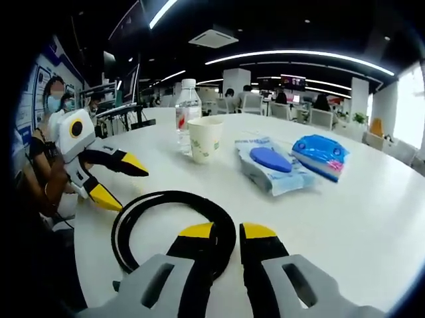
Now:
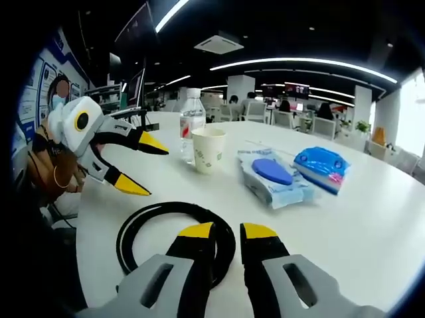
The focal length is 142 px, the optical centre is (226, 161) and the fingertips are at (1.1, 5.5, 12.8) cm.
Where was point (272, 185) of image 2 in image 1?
[271, 172]
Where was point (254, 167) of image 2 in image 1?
[252, 156]
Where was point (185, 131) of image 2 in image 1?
[181, 122]
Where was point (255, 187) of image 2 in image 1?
[254, 174]
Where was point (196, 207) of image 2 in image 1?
[194, 196]
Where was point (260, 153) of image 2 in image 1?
[258, 142]
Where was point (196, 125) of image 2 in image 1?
[192, 115]
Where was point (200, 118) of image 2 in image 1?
[196, 109]
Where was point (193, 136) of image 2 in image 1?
[189, 126]
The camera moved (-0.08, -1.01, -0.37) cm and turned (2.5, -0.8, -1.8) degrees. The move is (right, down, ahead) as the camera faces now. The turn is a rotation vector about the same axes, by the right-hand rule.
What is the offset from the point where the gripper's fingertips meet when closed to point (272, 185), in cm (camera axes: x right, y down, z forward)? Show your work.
Same point in image 1: (271, 172)
Lens distortion: small
Without the rotation = (271, 172) rotated by (-2.5, 0.8, 1.8) degrees = (273, 180)
Disparity in y = 180 − 185 = -5 px, too small to triangulate
Depth ≈ 22.0 cm
Right of the camera ≈ 7.5 cm
Down from the camera ≈ 3.8 cm
Offset = (right, down, depth) − fingertips = (7.5, 3.8, 22.0) − (1.1, 5.5, 12.8) = (6.4, -1.7, 9.2) cm
If I closed now, would that point be between the fingertips? no
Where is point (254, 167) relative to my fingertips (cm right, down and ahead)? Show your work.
Same point in image 1: (252, 156)
Lens distortion: small
Without the rotation = (252, 156) rotated by (-2.5, 0.8, 1.8) degrees = (254, 163)
Disparity in y = 163 − 167 = -4 px, too small to triangulate
Depth ≈ 28.1 cm
Right of the camera = (x − centre x) × depth ÷ focal length = (254 − 226) × 28.1 ÷ 142 = 5.5 cm
Down from the camera = (y − centre y) × depth ÷ focal length = (167 − 161) × 28.1 ÷ 142 = 1.2 cm
Offset = (right, down, depth) − fingertips = (5.5, 1.2, 28.1) − (1.1, 5.5, 12.8) = (4.4, -4.3, 15.3) cm
If I closed now, would that point be between the fingertips? no
